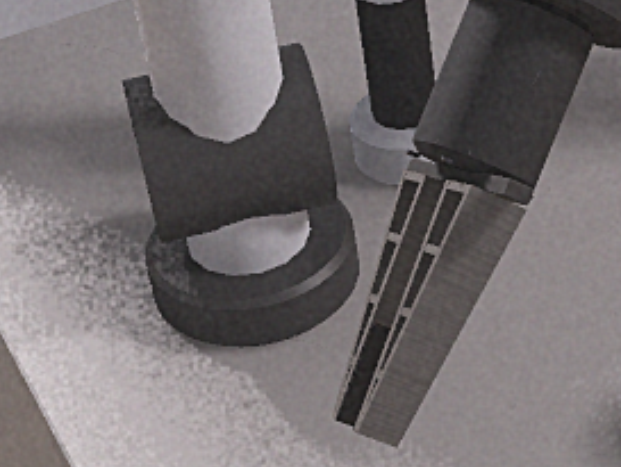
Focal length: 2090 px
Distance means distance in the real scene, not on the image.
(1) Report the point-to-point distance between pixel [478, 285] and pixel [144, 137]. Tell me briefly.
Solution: The distance is about 45.9 cm.
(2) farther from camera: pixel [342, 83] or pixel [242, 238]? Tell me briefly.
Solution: Pixel [342, 83].
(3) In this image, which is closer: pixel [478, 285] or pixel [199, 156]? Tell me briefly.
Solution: Pixel [478, 285], I think.
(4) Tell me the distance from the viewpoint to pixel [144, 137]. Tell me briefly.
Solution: About 111.9 cm from the camera.
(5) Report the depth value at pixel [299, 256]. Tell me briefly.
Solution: Roughly 118.7 cm.
